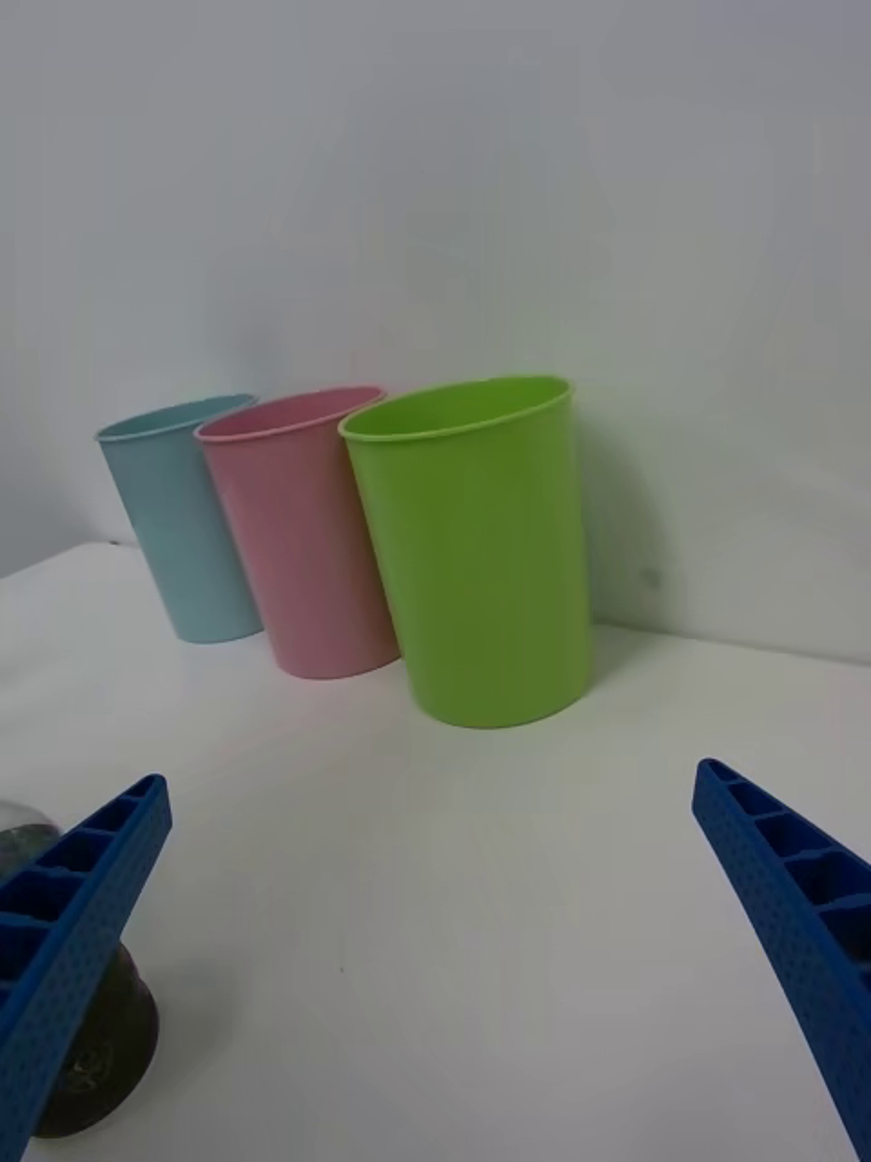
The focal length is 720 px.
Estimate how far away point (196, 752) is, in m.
0.57
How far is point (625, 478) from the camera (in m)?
0.57
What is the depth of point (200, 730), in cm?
59.5
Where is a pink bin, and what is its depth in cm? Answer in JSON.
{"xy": [289, 491], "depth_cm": 56.1}
